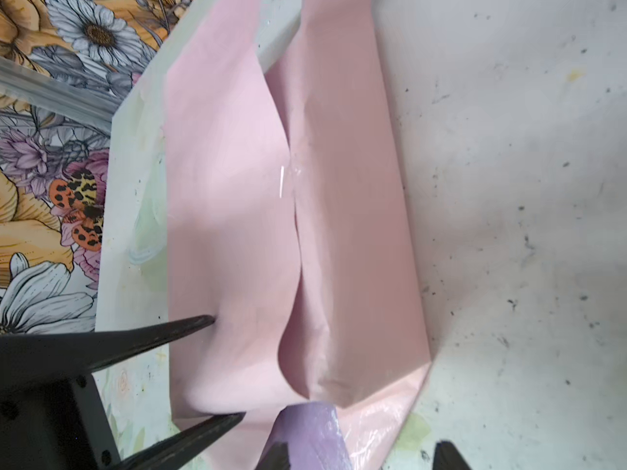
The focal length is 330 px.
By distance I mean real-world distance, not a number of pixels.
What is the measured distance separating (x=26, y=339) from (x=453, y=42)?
0.774 ft

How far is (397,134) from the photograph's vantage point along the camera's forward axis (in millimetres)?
198

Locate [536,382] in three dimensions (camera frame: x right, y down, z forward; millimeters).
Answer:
(94, 58, 120)

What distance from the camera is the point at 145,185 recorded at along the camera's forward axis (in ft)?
1.776

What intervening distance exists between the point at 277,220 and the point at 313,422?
0.467 ft

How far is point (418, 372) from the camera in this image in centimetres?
15.7

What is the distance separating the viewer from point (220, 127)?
0.179 m

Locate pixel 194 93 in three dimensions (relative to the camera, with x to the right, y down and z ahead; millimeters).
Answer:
(-67, -76, 214)

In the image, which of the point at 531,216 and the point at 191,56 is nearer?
the point at 531,216

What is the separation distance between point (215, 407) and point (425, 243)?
13.0 cm

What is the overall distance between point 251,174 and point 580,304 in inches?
5.85

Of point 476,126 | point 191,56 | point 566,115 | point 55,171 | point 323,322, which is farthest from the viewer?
point 55,171

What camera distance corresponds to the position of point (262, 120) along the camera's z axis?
0.151m

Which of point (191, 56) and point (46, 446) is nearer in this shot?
point (46, 446)

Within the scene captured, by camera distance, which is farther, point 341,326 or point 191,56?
point 191,56

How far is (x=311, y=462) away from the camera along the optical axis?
0.204 m

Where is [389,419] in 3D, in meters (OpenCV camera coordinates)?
(0.041, 0.093, 0.163)

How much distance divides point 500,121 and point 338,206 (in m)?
0.092

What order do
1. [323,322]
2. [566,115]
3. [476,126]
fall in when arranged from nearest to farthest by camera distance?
[323,322] → [566,115] → [476,126]

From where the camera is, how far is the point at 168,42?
54.9 centimetres

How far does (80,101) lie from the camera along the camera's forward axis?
0.759 metres

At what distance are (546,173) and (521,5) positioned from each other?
0.265 feet

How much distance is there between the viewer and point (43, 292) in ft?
2.184
